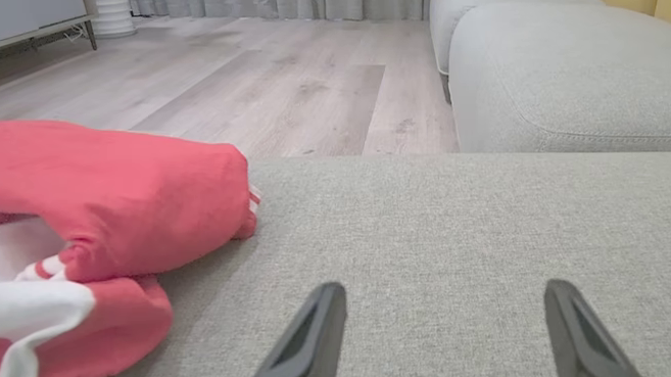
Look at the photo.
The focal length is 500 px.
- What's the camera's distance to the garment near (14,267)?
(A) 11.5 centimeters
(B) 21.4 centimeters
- (B)
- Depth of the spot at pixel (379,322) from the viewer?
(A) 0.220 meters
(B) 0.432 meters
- (A)
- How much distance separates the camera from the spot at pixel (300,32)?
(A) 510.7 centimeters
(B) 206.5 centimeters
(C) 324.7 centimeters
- (C)
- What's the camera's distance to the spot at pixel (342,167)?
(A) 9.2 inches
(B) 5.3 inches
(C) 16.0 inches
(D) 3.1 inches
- (C)
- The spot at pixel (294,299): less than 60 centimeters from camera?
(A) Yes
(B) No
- (A)
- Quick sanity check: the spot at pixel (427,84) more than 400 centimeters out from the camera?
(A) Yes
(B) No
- (B)
